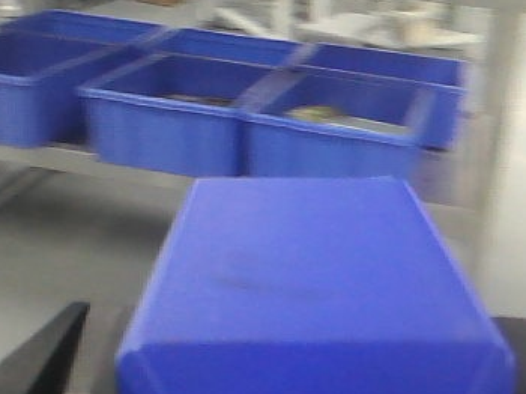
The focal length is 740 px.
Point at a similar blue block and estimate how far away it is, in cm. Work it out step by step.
Location: (314, 369)
Opposite edges: (117, 387), (511, 387)
Span in the image = 511 − 117 = 394 px
True span ≈ 4.4 cm
Distance = focal length × true span ÷ span in the image = 740 × 4.4 ÷ 394 = 8.3 cm
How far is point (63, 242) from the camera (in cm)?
216.7
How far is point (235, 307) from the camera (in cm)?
8.8
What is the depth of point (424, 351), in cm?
8.3
